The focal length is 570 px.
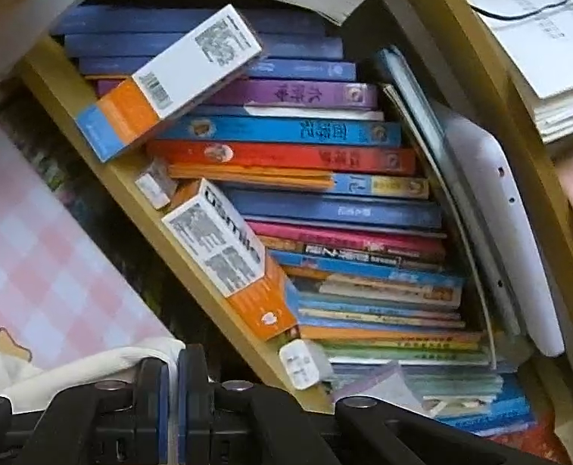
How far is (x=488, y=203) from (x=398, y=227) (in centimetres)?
10.4

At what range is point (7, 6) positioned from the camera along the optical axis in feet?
0.675

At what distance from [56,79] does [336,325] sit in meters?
0.338

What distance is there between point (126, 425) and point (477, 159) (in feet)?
1.161

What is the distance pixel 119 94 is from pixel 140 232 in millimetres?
134

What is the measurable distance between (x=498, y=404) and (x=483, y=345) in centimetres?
10.2

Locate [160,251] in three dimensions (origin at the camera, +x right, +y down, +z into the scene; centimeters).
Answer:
(-9.8, 1.5, 43.5)

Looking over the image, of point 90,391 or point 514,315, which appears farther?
point 514,315

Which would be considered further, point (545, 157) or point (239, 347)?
point (239, 347)

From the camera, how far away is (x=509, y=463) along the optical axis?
0.074 meters

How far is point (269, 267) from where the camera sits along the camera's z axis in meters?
0.480

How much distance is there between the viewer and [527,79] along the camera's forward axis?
36.0 centimetres

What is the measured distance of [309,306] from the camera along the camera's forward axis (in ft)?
1.787

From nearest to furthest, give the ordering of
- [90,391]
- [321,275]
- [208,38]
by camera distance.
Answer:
[90,391], [208,38], [321,275]

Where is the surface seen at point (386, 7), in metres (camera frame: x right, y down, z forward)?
(0.090, -0.187, 0.447)

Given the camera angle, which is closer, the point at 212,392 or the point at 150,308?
the point at 212,392

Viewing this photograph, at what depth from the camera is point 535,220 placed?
1.552 feet

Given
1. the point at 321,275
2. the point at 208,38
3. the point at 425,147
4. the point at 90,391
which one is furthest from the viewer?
the point at 321,275

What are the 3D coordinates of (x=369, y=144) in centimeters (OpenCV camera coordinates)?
(7.2, -7.5, 47.9)

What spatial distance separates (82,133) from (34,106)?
7.3 centimetres

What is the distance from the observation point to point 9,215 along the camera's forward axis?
12.87 inches

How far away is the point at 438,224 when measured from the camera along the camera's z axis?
0.510m

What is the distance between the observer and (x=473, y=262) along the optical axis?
468 mm
